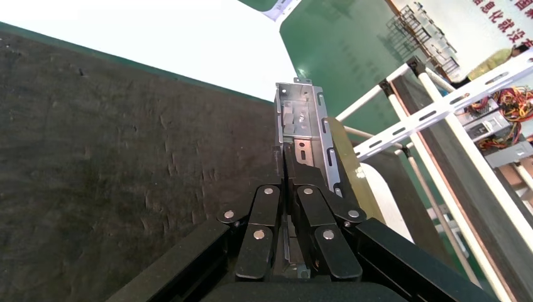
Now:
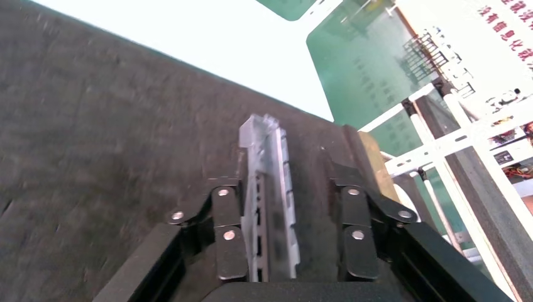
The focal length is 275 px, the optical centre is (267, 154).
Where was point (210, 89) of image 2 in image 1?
[174, 92]
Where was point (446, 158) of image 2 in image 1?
[422, 134]
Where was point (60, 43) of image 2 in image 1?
[23, 62]
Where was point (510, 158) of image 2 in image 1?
[485, 131]
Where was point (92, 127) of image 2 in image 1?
[61, 138]
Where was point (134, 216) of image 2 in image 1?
[106, 214]
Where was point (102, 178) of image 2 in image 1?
[73, 183]
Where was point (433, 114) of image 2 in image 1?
[409, 93]
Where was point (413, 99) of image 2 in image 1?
[390, 80]
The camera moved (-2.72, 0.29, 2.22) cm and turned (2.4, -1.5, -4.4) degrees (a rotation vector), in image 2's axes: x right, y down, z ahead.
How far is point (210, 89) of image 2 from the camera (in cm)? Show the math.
Same point in image 1: (174, 92)
Lens distortion: small
Without the rotation = (174, 92) rotated by (-2.4, 1.5, 4.4) degrees = (187, 98)
Disparity in x = 187 − 210 = -23 px
Pixels from centre = 187 − 267 = -80 px
Depth = (focal length × move right − pixels from centre × move ahead) / disparity = (275 × (-2.72) − (-80) × 2.22) / (-23) = (-748 − (-177.6)) / (-23) = -570.4 / (-23) = 24.8 cm
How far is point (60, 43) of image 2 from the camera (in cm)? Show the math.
Same point in image 1: (23, 62)
Lens distortion: small
Without the rotation = (23, 62) rotated by (-2.4, 1.5, 4.4) degrees = (46, 59)
Disparity in y = 59 − 43 = 16 px
Pixels from centre = 59 − 154 = -95 px
Depth = (focal length × move down − pixels from centre × move ahead) / disparity = (275 × 0.29 − (-95) × 2.22) / 16 = (79.75 − (-210.9)) / 16 = 290.65 / 16 = 18.2 cm
